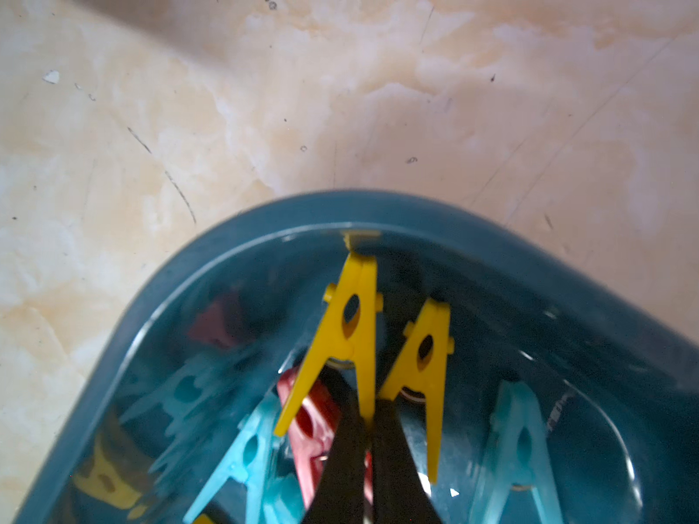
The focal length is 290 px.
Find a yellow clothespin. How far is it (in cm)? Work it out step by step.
Position in the image: (419, 374)
Edges: (383, 384), (444, 392)
Size in pixels = √((444 - 383)² + (392 - 384)²) = 62 px
Actual size ≈ 1.9 cm
Depth = focal length × actual size / size in pixels = 290 × 1.9 / 62 = 8.9 cm
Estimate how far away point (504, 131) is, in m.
0.104
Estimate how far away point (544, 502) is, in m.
0.098
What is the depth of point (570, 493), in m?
0.101
